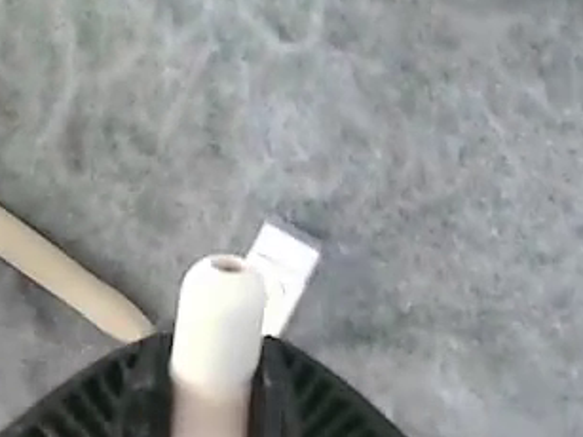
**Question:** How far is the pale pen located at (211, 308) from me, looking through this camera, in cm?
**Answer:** 12.5

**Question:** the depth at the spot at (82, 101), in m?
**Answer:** 0.264

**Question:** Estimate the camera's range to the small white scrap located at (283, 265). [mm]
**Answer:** 242

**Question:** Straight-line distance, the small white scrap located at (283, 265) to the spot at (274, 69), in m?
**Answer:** 0.057

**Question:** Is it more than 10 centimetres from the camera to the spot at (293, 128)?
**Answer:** yes

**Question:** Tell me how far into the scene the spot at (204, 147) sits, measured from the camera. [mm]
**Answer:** 254

